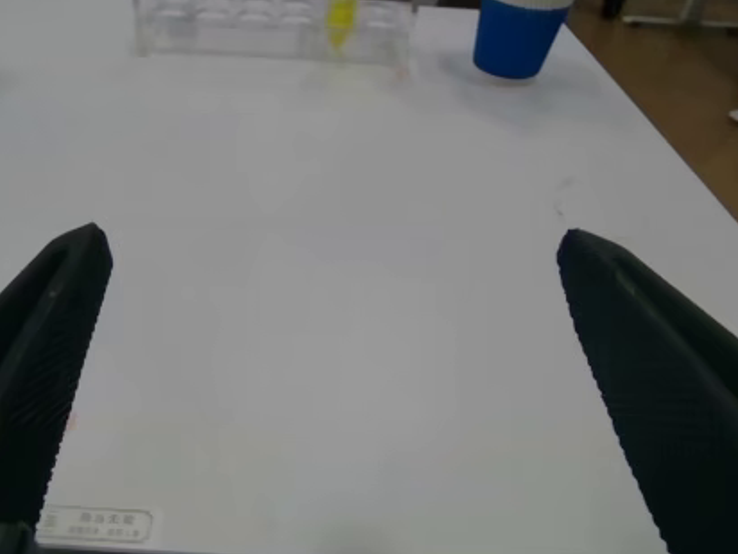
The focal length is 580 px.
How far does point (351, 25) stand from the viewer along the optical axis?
49.9 centimetres

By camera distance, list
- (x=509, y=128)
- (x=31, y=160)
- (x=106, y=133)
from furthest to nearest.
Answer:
1. (x=509, y=128)
2. (x=106, y=133)
3. (x=31, y=160)

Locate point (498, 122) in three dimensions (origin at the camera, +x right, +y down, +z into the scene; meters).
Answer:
(0.100, -0.121, 0.470)

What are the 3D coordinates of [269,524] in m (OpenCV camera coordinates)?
(-0.038, 0.093, 0.217)

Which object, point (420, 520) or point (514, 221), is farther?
point (514, 221)

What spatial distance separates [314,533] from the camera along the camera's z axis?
0.714 feet

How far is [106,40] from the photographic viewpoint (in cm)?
49.9

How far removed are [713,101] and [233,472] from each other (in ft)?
8.52

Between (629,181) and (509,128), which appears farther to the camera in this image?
(509,128)

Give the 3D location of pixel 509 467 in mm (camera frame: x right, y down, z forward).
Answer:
(58, 79, 252)

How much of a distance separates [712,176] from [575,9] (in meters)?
1.41

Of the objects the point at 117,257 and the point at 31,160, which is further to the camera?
the point at 31,160

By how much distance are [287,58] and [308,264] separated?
0.879 feet

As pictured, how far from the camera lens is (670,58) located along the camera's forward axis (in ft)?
8.54

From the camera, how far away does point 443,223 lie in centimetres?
36.8

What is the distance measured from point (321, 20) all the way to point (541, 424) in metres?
0.41

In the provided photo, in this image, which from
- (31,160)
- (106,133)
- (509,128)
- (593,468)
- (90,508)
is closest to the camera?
(90,508)

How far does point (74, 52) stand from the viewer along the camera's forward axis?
18.69 inches

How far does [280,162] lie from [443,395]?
20.3 cm

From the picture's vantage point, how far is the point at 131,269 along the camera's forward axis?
302 millimetres

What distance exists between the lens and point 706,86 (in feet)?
7.96

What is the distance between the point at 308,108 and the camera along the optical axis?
453mm

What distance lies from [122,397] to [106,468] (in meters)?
0.03
